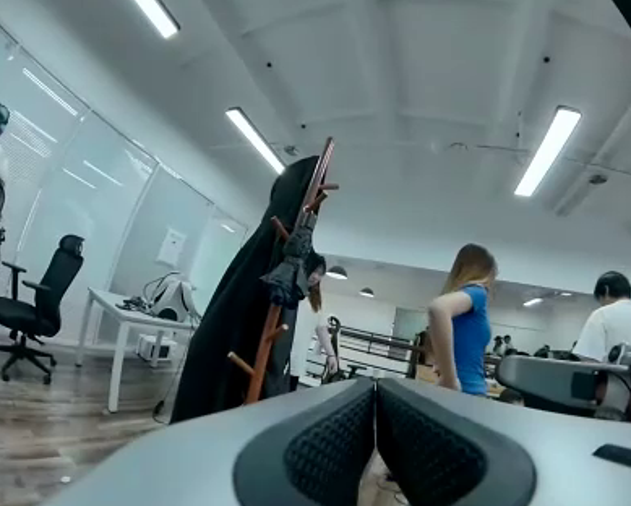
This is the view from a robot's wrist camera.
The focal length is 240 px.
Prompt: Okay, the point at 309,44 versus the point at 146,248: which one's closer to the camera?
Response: Looking at the point at 309,44 and the point at 146,248, what sits nearer the lens is the point at 309,44.

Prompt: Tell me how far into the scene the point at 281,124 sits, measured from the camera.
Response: The estimated depth of the point at 281,124 from the camera is 3.8 metres.

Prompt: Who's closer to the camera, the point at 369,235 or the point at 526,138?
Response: For the point at 369,235 versus the point at 526,138, closer to the camera is the point at 526,138.

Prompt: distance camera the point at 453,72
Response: The picture puts the point at 453,72 at a depth of 2.2 metres.

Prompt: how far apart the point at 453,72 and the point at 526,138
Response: The vector from the point at 453,72 to the point at 526,138 has a length of 1.4 metres.

